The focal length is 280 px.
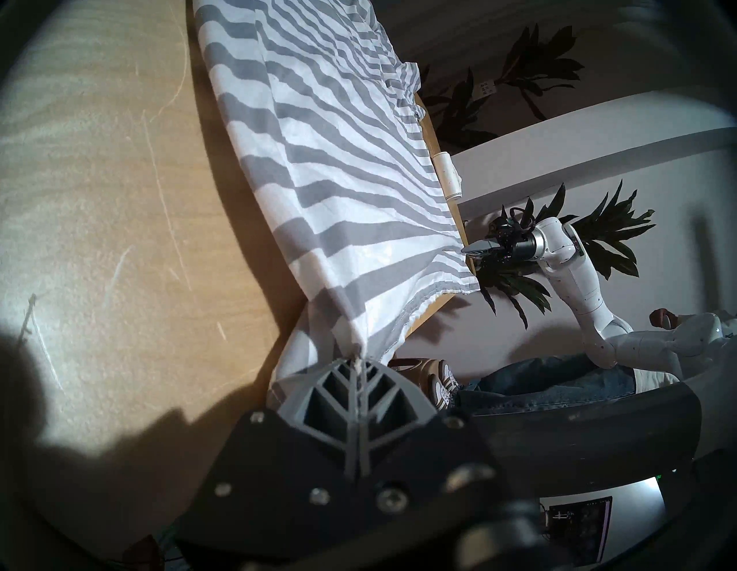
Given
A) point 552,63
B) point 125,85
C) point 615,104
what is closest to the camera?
point 125,85

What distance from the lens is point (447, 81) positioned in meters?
1.496

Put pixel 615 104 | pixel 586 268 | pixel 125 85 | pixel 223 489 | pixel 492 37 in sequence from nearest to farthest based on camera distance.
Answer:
pixel 223 489, pixel 125 85, pixel 586 268, pixel 615 104, pixel 492 37

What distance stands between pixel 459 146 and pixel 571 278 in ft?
3.761

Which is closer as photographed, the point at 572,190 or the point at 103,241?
the point at 103,241

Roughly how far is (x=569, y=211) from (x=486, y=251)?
1.202m

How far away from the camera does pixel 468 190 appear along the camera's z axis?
1.150 metres

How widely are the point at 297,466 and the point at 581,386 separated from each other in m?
1.060

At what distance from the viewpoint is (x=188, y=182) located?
98mm

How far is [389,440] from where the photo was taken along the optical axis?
0.224 feet

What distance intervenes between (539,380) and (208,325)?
3.990 ft

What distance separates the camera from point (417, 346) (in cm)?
182.7

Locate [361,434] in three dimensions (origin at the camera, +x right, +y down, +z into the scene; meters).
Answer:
(0.000, 0.041, 0.074)

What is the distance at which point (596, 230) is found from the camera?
3.736 ft

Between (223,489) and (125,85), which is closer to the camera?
(223,489)

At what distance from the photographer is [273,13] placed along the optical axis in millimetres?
170

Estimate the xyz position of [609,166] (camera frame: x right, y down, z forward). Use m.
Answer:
(1.100, -0.522, 1.056)

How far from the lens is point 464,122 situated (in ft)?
4.644

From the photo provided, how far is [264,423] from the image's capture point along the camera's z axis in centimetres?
7.3

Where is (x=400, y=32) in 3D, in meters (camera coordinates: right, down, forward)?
(0.171, -1.151, 1.122)

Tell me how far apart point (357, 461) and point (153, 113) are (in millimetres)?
133

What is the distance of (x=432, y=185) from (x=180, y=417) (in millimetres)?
498

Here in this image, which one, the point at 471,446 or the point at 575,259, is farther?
the point at 575,259
